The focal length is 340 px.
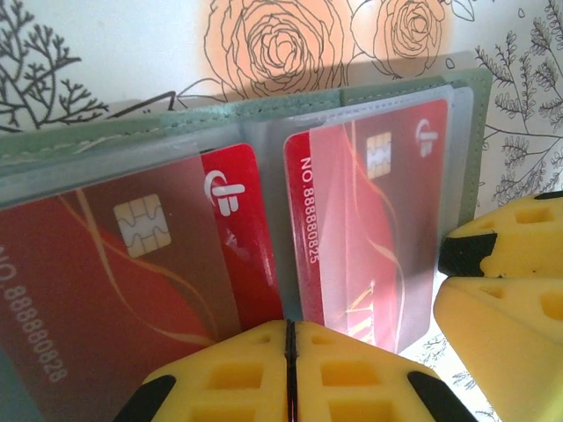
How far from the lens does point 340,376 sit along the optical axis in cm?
7.1

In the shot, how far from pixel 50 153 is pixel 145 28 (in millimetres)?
30

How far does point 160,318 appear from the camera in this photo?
70 millimetres

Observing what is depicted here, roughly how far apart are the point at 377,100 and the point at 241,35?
0.036 metres

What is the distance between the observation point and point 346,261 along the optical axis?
3.62 inches

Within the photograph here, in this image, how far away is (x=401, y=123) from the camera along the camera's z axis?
88 millimetres

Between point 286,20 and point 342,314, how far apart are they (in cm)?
7.8

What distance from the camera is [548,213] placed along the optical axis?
0.111 metres

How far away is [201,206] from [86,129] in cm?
2.6

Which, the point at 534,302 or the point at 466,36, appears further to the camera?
the point at 466,36

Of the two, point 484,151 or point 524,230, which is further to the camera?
point 484,151

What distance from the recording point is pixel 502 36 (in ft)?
0.383

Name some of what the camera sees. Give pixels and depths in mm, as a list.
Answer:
- credit cards (369, 221): 93 mm

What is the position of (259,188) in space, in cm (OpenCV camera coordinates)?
(-0.5, -0.5, 7.6)

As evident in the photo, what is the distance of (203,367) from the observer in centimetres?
6.7

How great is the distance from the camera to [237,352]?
0.236 ft

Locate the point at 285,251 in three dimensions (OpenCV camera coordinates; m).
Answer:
(0.000, 0.010, 0.086)

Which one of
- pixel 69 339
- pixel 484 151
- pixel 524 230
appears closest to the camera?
pixel 69 339
